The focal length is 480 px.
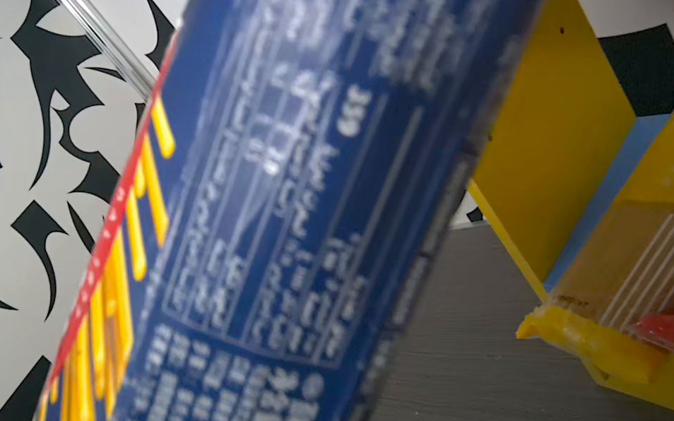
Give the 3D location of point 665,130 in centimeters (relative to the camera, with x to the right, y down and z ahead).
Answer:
(26.5, -6.5, 47.4)

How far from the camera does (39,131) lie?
2.351ft

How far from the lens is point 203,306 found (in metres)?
0.062

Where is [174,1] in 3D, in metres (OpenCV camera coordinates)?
(-0.270, -0.325, 0.733)

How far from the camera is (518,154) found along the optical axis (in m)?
0.440

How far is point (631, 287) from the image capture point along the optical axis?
1.250 feet

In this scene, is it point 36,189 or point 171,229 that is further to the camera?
point 36,189

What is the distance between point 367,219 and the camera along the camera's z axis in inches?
2.45

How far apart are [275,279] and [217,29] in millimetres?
31

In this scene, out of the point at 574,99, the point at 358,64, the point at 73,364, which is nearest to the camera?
the point at 358,64

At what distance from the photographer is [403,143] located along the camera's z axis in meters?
0.061

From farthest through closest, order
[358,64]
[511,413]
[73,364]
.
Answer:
[511,413]
[73,364]
[358,64]

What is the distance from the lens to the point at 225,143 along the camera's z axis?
0.059 m

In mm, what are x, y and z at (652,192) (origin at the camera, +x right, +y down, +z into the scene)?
(229, -14, 427)

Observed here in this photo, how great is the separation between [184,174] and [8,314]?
77.6cm

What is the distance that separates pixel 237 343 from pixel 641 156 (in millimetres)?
515

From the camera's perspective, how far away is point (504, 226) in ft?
1.419

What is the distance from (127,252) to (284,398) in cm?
3.2

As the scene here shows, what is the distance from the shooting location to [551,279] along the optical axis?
461 mm

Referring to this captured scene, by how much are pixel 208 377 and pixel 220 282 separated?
1.4 cm

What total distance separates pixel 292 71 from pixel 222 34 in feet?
0.035

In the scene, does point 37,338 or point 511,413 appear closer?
point 511,413

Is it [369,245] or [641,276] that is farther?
[641,276]
